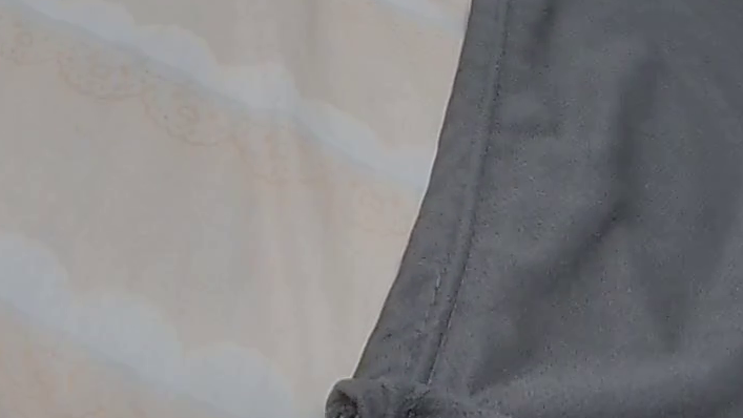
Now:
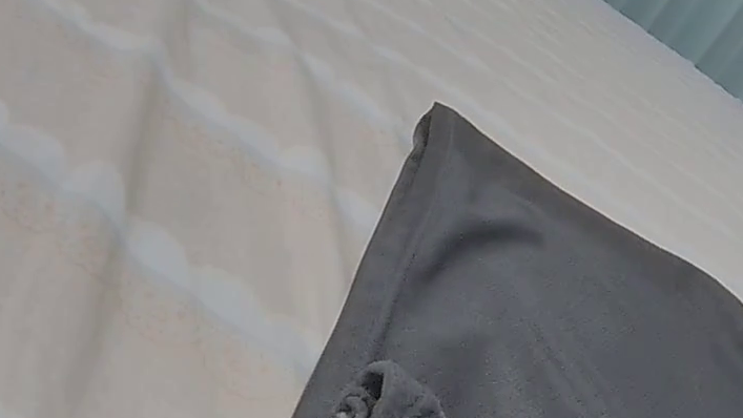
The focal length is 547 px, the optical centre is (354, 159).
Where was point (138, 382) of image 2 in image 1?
[357, 46]
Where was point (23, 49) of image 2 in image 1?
out of view
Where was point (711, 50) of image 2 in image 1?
out of view
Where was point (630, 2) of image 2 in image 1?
out of view
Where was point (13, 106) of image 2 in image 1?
out of view
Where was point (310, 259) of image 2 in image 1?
out of view
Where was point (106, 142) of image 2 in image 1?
out of view
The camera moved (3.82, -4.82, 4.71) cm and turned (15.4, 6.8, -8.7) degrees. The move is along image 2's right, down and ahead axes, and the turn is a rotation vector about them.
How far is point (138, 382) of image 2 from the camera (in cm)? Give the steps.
Match in image 1: (357, 46)
Lens distortion: too large to triangulate
Depth: about 13.1 cm
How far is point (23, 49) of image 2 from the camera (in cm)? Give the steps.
Match in image 1: out of view, so can't triangulate
Depth: about 19.9 cm
